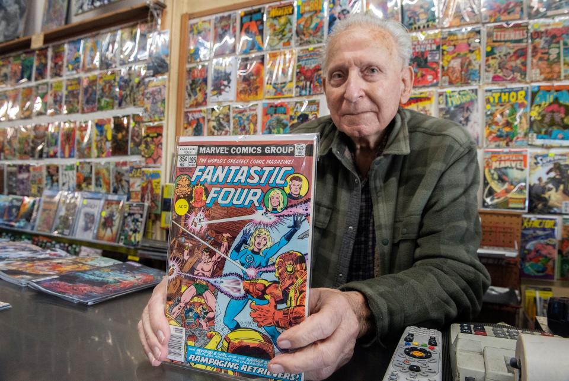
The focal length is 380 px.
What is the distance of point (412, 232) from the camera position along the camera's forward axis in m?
0.92

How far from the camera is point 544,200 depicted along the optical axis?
4.83ft

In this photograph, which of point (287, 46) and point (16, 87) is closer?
point (287, 46)

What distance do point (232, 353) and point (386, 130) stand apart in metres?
0.80

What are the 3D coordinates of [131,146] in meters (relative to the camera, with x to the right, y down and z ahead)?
(-0.97, -0.27, 2.37)

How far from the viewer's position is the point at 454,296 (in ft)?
2.44

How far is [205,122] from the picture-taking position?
6.97 feet

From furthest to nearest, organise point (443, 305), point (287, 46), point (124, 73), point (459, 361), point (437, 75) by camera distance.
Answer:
point (124, 73) > point (287, 46) > point (437, 75) > point (443, 305) > point (459, 361)

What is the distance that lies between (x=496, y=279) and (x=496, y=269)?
0.04m

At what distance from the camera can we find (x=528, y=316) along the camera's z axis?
1.41 metres

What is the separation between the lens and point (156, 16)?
223 cm

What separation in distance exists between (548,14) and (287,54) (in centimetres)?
111

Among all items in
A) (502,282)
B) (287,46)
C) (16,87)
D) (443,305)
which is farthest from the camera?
(16,87)

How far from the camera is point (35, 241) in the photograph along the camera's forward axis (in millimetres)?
2693

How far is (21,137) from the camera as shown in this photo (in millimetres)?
2967

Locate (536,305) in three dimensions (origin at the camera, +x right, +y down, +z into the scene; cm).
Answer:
(93, 43, 139)

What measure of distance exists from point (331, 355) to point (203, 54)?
200cm

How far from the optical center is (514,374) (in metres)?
0.44

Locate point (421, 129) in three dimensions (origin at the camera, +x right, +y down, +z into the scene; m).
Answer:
(0.38, -0.17, 1.05)

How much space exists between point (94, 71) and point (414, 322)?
266 centimetres

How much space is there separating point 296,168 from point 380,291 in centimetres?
30

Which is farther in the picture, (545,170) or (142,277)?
(545,170)
